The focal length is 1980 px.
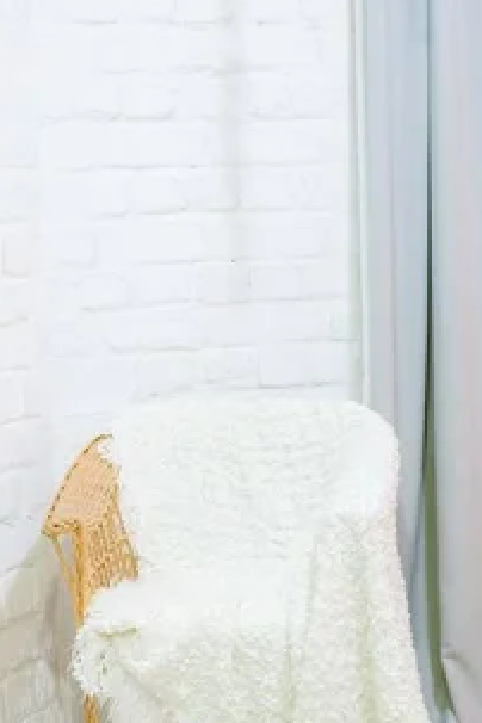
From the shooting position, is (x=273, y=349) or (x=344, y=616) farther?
(x=273, y=349)

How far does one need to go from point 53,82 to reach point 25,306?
0.41 m

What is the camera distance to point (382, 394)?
11.8 feet

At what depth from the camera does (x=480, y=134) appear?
3598mm

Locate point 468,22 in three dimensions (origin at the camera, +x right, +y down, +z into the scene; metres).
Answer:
(0.41, -0.61, 3.57)

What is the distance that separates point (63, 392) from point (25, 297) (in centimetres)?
21

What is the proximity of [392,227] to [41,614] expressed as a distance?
3.12 ft

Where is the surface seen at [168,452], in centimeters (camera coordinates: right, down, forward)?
(-13, 16, 345)

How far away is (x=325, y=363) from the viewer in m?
3.72

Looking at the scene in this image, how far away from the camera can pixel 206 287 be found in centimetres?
369

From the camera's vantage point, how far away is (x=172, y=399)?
12.1 ft

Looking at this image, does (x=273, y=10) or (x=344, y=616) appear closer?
(x=344, y=616)

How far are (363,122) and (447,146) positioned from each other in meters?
0.17

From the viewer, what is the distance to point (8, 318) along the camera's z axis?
351 centimetres

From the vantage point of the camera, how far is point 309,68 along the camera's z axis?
367 centimetres

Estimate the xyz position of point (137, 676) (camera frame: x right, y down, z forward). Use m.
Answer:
(-0.16, 0.48, 3.02)

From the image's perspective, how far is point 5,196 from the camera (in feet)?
11.5

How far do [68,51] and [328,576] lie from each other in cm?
119

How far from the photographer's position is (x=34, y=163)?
3616 millimetres

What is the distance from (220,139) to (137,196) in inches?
7.4

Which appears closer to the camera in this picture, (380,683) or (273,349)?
(380,683)
